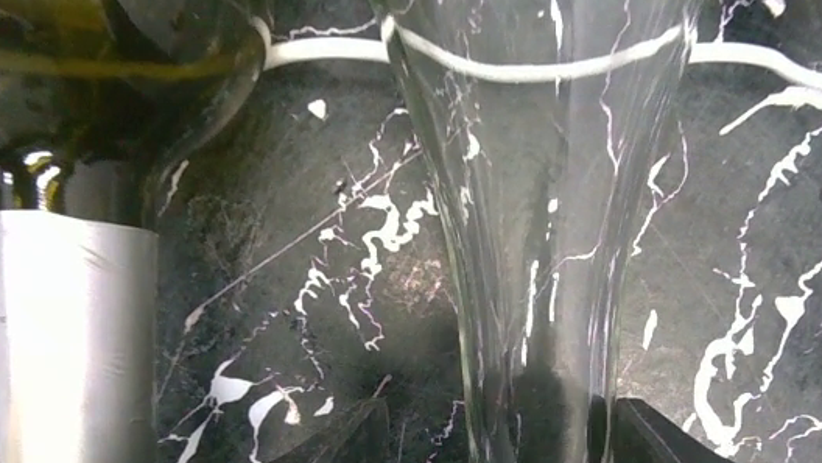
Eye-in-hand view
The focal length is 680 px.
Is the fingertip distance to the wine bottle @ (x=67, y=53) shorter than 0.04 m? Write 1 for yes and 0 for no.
0

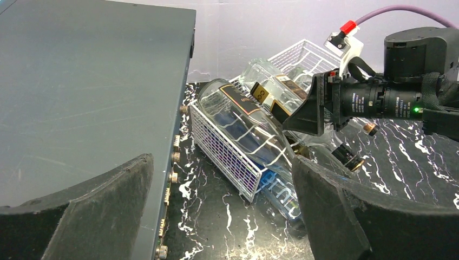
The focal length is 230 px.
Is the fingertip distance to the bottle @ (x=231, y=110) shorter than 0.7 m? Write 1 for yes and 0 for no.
1

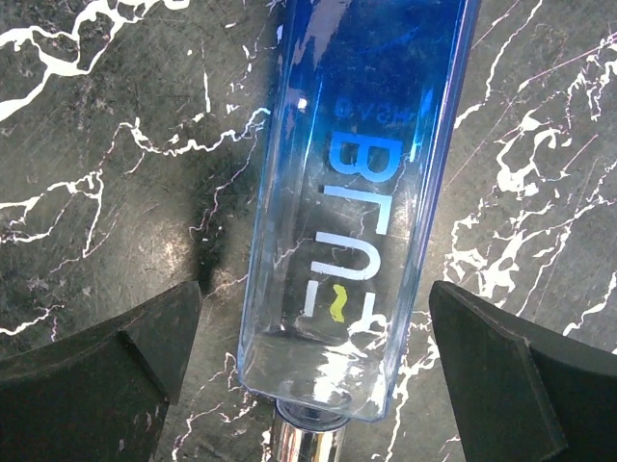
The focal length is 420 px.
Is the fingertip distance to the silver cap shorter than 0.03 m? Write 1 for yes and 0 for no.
0

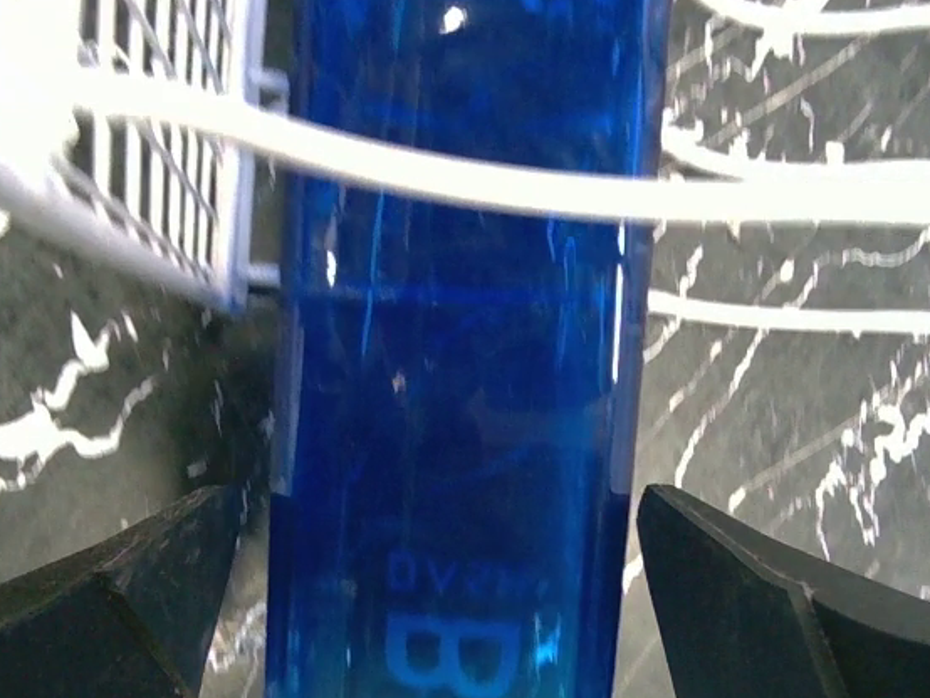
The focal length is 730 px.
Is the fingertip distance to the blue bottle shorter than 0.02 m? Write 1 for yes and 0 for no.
0

